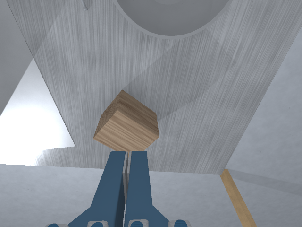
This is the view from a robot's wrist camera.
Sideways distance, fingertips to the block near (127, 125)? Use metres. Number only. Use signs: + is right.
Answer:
-0.011
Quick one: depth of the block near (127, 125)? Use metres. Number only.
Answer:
0.195
